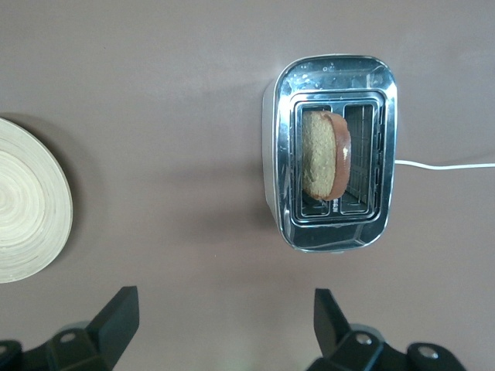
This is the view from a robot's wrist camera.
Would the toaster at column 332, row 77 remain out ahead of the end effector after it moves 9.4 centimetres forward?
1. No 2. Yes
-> 2
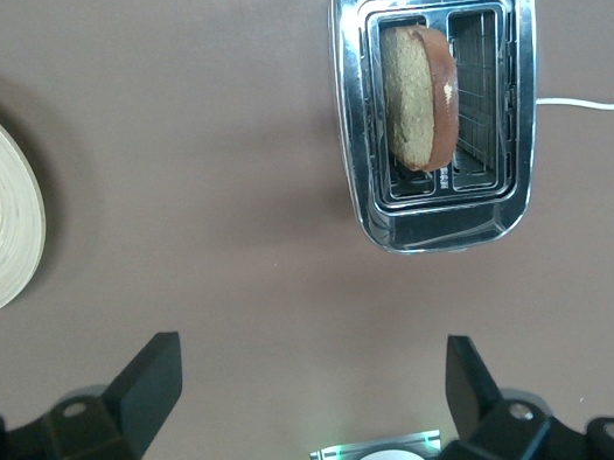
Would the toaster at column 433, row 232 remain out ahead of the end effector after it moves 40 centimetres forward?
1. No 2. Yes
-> 1
